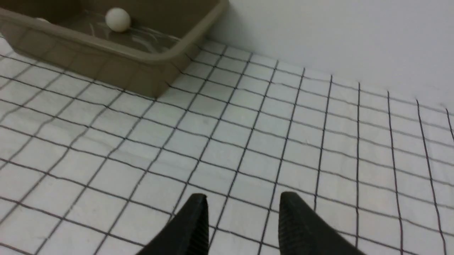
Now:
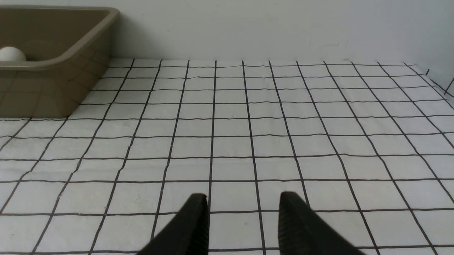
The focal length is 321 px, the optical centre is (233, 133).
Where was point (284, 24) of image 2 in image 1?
out of view
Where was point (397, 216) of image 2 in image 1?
out of view
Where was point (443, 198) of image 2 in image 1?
out of view
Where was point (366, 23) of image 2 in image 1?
out of view
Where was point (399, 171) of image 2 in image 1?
out of view
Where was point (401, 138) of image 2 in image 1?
out of view
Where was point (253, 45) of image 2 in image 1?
out of view
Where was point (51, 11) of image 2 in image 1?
out of view
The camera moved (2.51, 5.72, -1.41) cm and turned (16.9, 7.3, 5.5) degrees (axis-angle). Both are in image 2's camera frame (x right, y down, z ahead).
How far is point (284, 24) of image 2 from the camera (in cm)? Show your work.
Match in image 1: out of view, so can't triangulate
Depth ~ 54.0 cm
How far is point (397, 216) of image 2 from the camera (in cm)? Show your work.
Match in image 1: out of view, so can't triangulate
Depth ~ 30.1 cm
